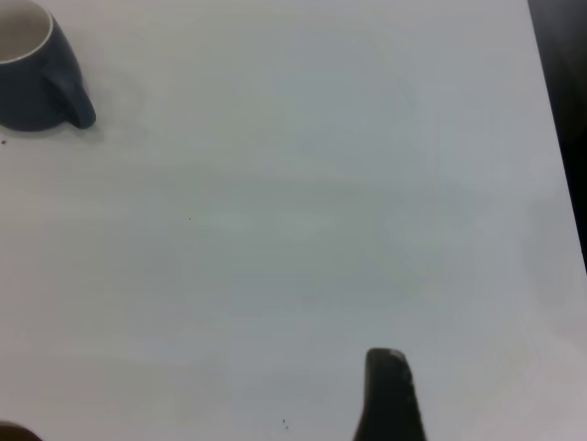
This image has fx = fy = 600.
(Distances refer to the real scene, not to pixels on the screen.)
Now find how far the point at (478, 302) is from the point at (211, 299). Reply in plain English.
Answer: Just about 22 cm.
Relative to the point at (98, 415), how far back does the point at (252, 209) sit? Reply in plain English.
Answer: Around 9 cm, I think.
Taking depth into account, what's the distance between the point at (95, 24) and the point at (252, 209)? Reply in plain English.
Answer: Close to 27 cm.
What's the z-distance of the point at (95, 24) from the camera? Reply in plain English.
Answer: The depth is 63 cm.
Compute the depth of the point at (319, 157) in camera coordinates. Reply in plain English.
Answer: The camera is 56 cm from the point at (319, 157).
